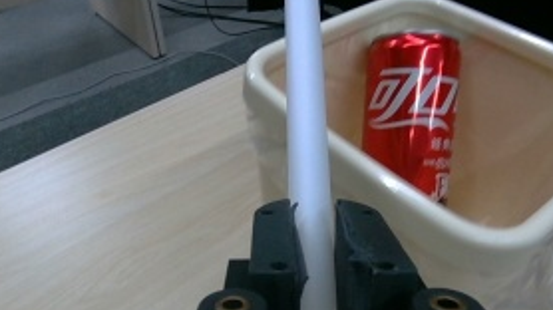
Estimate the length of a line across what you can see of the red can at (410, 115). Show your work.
True span ≈ 5.2 cm
Opposite edges: (365, 112), (454, 118)
Span in the image = √((454 - 365)² + (118 - 112)²) = 89 px
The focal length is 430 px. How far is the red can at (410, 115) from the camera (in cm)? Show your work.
Distance = focal length · true span / span in the image = 430 · 5.2 / 89 = 25.1 cm
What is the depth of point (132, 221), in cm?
34.1
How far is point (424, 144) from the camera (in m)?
0.250
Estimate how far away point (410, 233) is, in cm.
16.6
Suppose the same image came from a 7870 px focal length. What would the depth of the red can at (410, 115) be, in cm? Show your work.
Distance = focal length · true span / span in the image = 7870 · 5.2 / 89 = 459.8 cm
